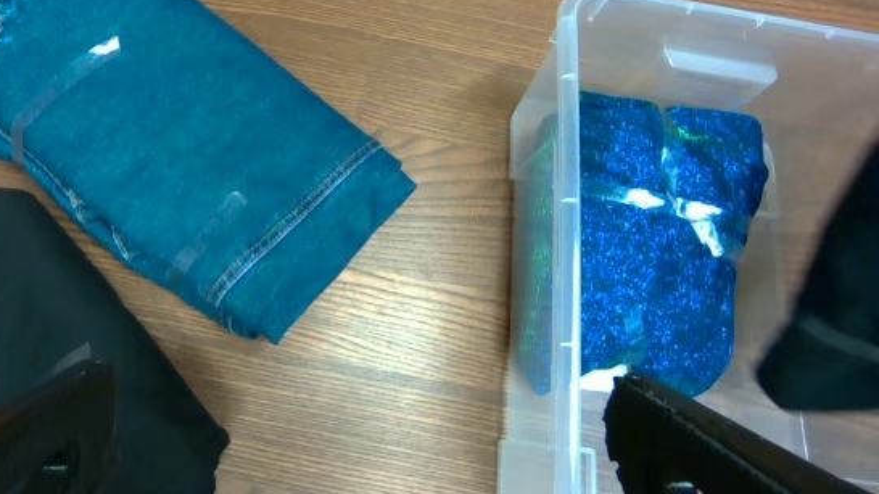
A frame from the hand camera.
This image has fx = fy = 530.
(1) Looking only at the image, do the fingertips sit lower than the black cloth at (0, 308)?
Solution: yes
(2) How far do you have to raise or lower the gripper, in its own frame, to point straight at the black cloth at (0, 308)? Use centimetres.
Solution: 12.9 centimetres down
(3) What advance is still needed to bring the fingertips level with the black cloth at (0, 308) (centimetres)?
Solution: 19.2 centimetres
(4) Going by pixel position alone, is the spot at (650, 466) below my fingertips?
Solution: yes
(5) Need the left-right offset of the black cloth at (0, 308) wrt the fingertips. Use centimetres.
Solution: 23.0 centimetres to the left
